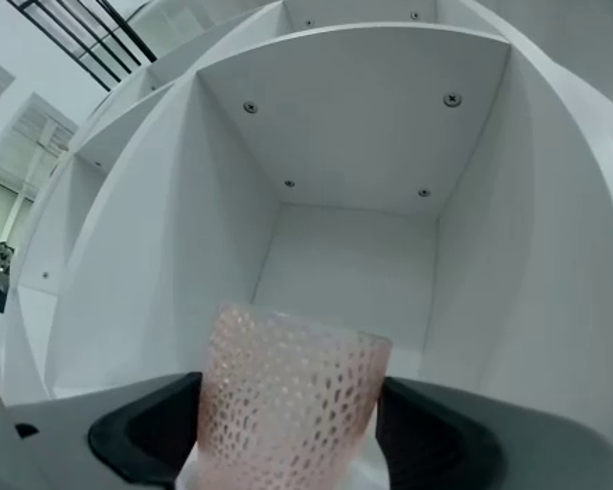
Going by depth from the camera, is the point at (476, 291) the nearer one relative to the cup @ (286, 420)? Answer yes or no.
no
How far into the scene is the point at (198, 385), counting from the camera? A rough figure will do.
Roughly 6 cm.
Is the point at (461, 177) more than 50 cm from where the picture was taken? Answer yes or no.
no
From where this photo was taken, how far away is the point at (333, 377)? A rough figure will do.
Approximately 5 cm.
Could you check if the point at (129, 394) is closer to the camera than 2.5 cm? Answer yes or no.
no
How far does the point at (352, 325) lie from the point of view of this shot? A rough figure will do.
The camera is 27 cm from the point at (352, 325).
